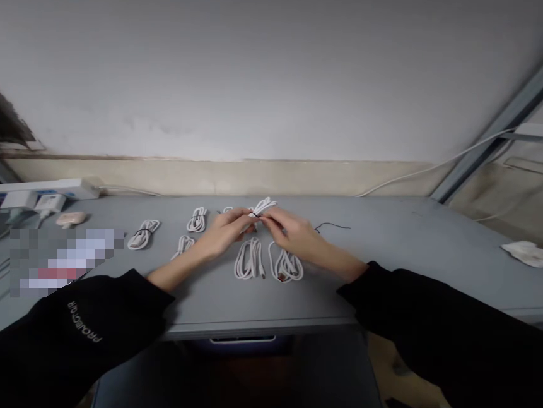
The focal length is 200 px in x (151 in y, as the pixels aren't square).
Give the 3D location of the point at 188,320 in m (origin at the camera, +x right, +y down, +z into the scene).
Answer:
(-0.101, 0.187, 0.226)

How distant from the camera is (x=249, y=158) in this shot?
0.495 metres

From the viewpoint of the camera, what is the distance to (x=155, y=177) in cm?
48.4

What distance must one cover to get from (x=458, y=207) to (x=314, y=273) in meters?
0.609

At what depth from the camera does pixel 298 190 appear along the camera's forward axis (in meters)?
0.573

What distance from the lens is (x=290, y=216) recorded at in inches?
10.64

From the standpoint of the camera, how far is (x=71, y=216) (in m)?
0.372

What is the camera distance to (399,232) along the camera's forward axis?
17.20 inches

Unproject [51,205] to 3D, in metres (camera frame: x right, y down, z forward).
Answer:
(-0.489, 0.004, 0.400)

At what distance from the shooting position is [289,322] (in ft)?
0.753

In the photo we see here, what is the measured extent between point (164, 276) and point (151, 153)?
39.5cm

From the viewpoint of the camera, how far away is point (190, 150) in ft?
1.520

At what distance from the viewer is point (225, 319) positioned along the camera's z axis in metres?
0.232

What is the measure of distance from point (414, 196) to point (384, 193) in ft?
0.309

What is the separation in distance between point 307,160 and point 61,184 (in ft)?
1.904

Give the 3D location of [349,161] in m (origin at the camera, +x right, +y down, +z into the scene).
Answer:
(0.198, -0.142, 0.537)
